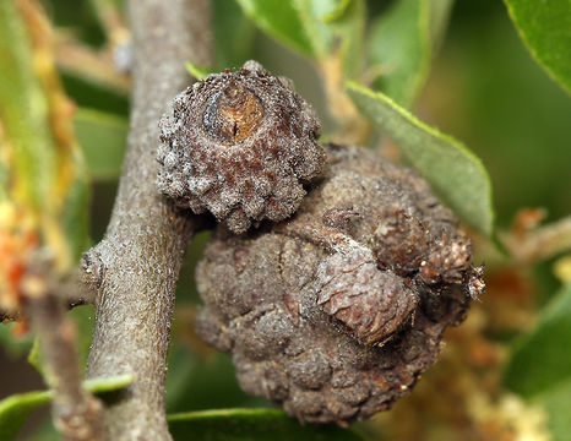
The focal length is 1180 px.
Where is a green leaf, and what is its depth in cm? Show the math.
Position in the image: (434, 157)
Opposite edges: (349, 82), (493, 216)
Apparent span = √((493 - 349)² + (216 - 82)²) = 197 px
Physical span ≈ 1.7 cm
Distance from the camera = focal length × physical span / apparent span = 1180 × 1.7 / 197 = 10.2 cm
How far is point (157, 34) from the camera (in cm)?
11.0
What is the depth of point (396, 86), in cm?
11.2
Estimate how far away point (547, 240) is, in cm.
11.9
